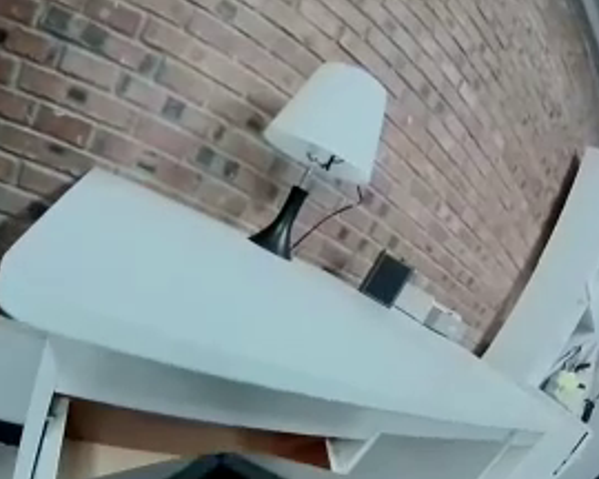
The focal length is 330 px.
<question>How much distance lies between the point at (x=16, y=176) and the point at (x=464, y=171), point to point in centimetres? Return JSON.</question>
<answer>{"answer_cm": 125.0}</answer>
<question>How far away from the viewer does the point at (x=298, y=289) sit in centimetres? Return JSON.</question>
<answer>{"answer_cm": 39.7}</answer>
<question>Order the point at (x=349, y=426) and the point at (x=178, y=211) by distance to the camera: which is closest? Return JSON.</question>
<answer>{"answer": "point at (x=349, y=426)"}</answer>
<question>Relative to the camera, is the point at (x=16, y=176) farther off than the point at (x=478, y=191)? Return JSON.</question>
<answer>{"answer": false}</answer>
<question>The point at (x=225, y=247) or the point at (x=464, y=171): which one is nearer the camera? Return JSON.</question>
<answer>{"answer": "point at (x=225, y=247)"}</answer>
